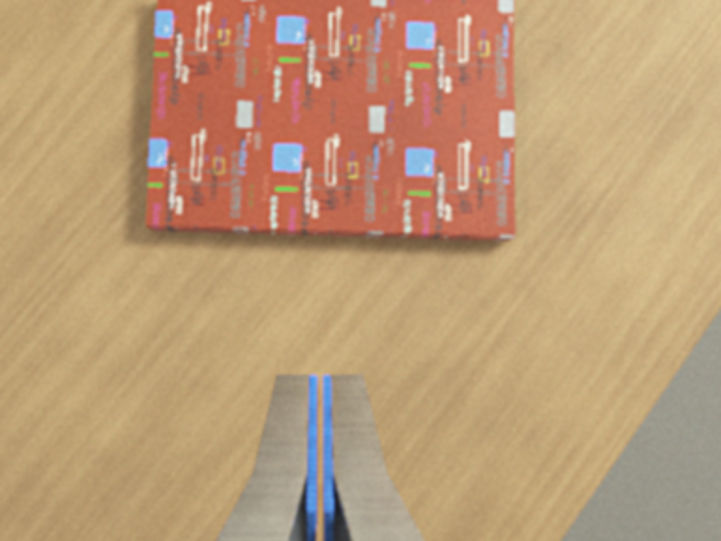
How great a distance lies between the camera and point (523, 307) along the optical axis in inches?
16.21

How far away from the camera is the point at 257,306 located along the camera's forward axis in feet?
1.307

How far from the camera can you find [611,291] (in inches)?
16.43

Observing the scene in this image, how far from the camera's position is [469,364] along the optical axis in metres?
0.406

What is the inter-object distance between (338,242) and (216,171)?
2.93 inches

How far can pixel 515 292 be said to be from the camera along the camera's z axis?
412 millimetres

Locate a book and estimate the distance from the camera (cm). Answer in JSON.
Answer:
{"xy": [332, 115], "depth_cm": 39.7}

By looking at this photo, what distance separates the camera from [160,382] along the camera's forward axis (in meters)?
0.390

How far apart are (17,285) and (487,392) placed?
0.253 m

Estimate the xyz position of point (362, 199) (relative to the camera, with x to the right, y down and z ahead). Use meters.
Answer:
(0.001, -0.037, 0.394)

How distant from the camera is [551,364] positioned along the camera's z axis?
41.0cm

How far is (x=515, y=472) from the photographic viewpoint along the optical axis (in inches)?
15.85

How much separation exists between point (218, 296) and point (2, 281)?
4.40 inches

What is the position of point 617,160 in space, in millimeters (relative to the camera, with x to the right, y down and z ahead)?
(143, -62, 425)
